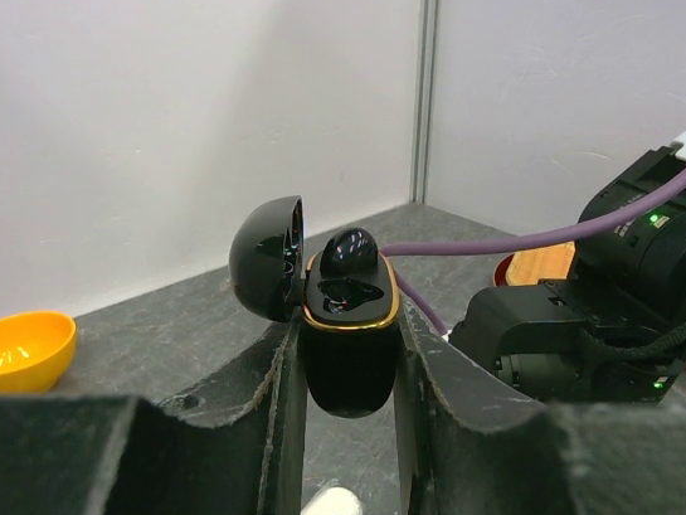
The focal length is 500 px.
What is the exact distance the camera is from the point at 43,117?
1.959ft

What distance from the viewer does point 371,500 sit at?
1.360ft

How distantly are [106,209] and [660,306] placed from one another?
0.664 metres

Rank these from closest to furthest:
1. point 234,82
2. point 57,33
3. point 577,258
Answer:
point 577,258, point 57,33, point 234,82

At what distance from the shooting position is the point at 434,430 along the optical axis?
6.8cm

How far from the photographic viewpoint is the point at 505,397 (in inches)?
3.14

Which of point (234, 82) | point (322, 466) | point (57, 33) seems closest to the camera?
point (322, 466)

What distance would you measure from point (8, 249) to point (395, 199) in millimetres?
711

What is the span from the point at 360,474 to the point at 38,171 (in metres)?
0.522

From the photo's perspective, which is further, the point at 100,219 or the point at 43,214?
the point at 100,219

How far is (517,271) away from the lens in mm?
723

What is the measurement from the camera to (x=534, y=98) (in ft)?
2.778

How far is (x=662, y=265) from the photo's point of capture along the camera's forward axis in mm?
216

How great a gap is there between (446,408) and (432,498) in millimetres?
12

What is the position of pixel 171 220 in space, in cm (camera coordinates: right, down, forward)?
(-25.8, -5.5, 75.0)

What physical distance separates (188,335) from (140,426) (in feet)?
2.039

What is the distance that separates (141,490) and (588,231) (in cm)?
24.8

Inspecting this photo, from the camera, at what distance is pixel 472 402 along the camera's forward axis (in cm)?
7.7

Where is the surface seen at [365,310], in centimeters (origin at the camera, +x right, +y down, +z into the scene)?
(0.5, 1.2, 11.0)

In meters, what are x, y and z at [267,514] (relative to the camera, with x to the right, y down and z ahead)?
(-0.011, 0.037, 0.072)

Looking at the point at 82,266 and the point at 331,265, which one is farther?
the point at 82,266

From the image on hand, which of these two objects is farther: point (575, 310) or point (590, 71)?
point (590, 71)

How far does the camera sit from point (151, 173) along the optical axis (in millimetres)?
707
